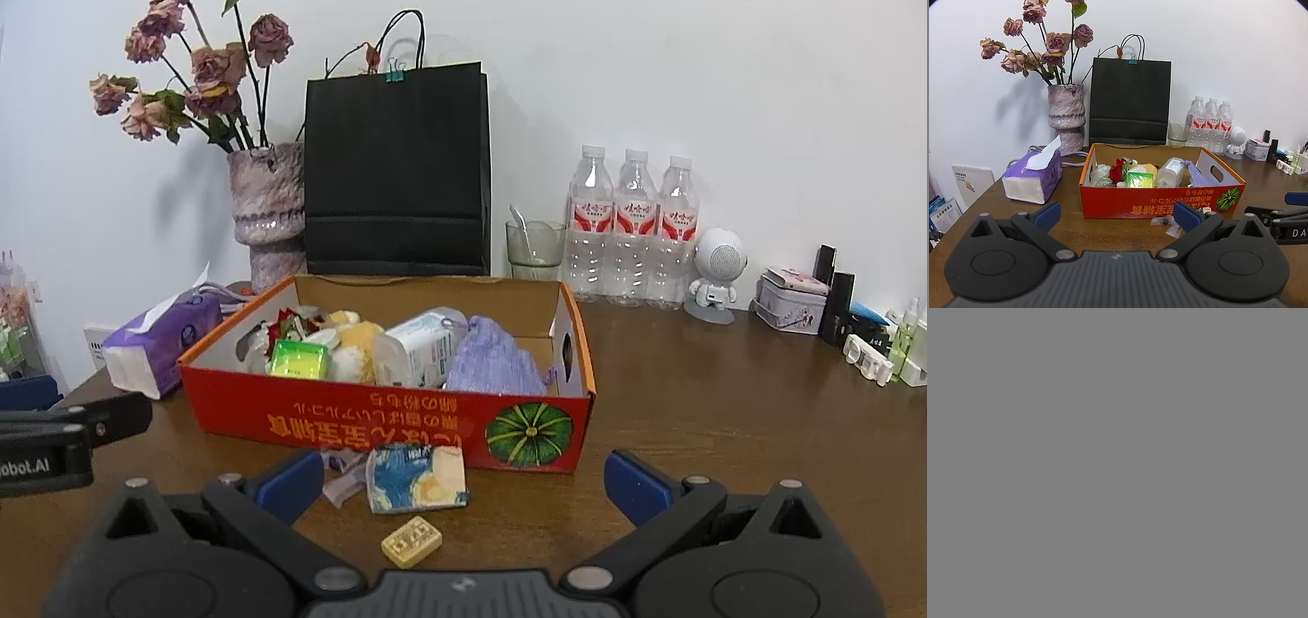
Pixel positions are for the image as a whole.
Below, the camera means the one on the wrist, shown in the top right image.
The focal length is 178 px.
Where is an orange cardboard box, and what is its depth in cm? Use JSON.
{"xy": [1142, 201], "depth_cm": 28.5}
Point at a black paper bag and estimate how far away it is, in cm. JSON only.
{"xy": [1128, 102], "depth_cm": 52.8}
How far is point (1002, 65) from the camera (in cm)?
36.1
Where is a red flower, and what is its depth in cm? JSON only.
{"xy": [1116, 171], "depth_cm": 34.3}
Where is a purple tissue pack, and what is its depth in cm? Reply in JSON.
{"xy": [1033, 180], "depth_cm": 30.8}
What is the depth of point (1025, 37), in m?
0.528
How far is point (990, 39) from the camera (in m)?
0.343
